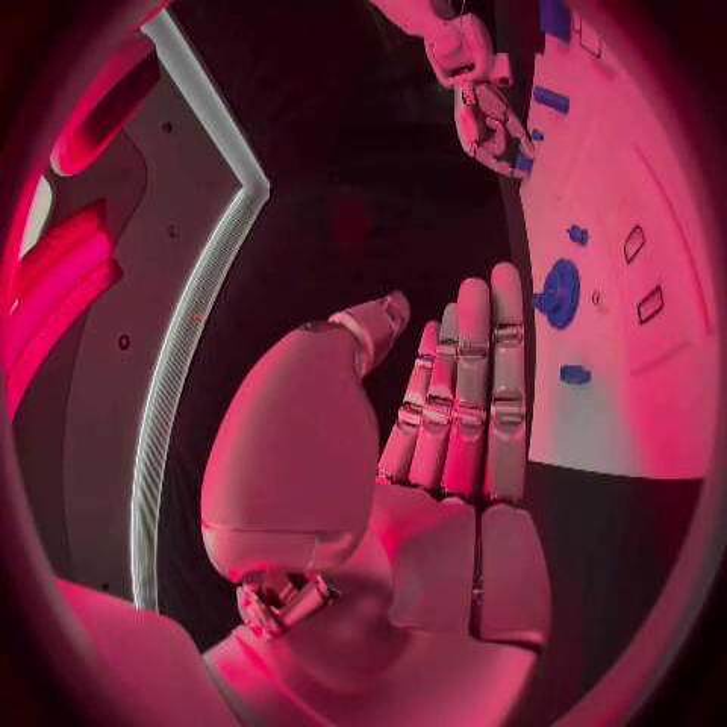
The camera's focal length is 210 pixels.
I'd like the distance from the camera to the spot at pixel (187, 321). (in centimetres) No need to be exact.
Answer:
110 cm, roughly.
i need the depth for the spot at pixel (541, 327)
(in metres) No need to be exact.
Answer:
0.22 m, roughly.
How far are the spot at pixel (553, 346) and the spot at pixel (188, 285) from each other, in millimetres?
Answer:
About 1874 mm apart.
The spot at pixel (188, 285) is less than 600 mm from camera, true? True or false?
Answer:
False
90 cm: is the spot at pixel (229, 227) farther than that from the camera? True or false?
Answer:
True
